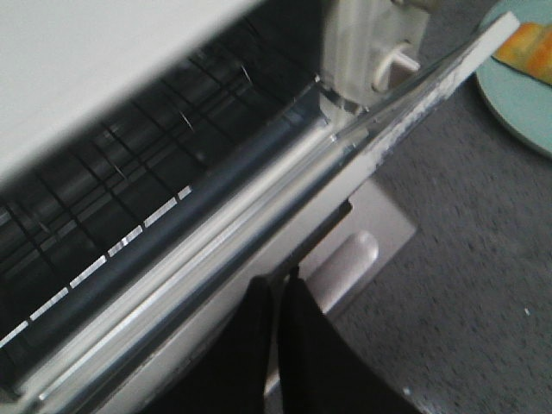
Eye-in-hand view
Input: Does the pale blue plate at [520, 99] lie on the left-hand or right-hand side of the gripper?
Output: Right
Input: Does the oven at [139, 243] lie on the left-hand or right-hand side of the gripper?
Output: Left
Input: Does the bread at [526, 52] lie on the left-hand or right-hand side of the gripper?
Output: Right
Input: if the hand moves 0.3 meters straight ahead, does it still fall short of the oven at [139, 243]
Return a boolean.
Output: False
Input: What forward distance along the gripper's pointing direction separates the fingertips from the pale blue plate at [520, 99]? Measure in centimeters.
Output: 24.0 centimeters
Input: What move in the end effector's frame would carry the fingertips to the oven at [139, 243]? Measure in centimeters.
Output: 9.1 centimeters to the left, 6.4 centimeters down, 16.2 centimeters forward
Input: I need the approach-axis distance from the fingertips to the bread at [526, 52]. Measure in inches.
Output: 10.2 inches
